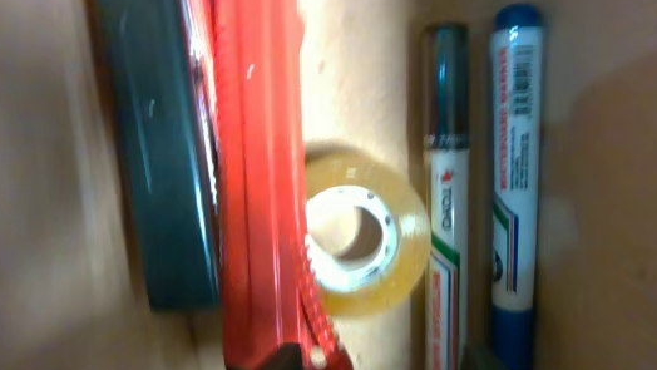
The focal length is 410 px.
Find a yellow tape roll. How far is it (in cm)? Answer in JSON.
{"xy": [367, 284], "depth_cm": 14.2}
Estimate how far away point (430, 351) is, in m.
0.156
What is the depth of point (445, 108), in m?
0.134
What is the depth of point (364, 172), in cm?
13.5
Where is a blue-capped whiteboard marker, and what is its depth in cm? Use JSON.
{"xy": [515, 43], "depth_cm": 12.9}
